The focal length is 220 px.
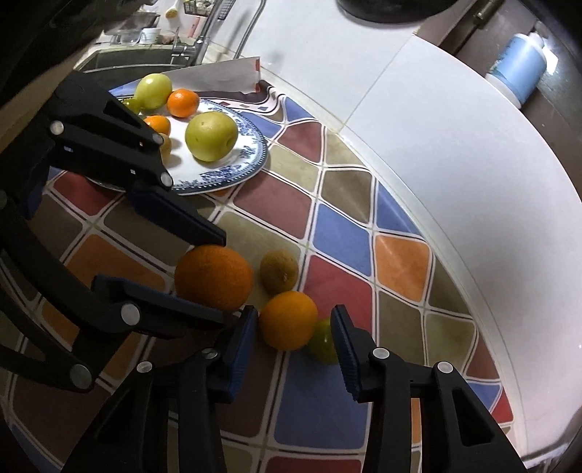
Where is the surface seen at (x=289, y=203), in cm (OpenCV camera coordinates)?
(-0.4, -4.5, 21.3)

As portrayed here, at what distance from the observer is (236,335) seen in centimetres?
9.1

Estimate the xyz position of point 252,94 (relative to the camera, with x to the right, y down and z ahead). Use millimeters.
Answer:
(-81, -304, 352)

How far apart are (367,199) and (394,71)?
188 millimetres

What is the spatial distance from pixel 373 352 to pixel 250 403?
0.247ft

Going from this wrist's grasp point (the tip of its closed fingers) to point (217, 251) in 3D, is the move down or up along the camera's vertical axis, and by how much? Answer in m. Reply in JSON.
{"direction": "up", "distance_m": 0.036}

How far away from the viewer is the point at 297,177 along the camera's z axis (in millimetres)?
249

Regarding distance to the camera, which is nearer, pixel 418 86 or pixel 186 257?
pixel 186 257

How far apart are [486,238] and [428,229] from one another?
0.077 metres

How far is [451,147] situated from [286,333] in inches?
10.17

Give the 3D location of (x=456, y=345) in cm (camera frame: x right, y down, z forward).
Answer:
(18.4, 10.8, 18.9)

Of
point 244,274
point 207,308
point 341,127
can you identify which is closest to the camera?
point 207,308

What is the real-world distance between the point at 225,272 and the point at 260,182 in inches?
5.23

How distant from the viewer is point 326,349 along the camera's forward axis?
0.123m

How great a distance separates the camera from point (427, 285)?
21.6 cm

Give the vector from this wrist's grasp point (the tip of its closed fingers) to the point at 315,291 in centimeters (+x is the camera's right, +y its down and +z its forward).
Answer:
(1.5, -0.5, 3.8)

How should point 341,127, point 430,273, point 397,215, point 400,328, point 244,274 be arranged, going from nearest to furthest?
point 244,274 < point 400,328 < point 430,273 < point 397,215 < point 341,127

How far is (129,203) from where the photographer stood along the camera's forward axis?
0.130 meters

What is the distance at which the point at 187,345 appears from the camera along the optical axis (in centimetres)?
10.4

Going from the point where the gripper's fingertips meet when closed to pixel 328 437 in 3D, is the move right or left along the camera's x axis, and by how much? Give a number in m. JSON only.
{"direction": "right", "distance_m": 0.020}

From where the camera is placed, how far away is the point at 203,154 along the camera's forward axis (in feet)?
0.563

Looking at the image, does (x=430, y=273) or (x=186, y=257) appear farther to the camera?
(x=430, y=273)

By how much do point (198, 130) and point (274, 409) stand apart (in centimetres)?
21.3

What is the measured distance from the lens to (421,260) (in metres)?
0.219

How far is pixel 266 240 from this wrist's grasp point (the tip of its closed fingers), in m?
0.066

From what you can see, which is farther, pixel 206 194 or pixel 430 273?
pixel 430 273

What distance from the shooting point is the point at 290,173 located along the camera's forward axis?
9.74 inches
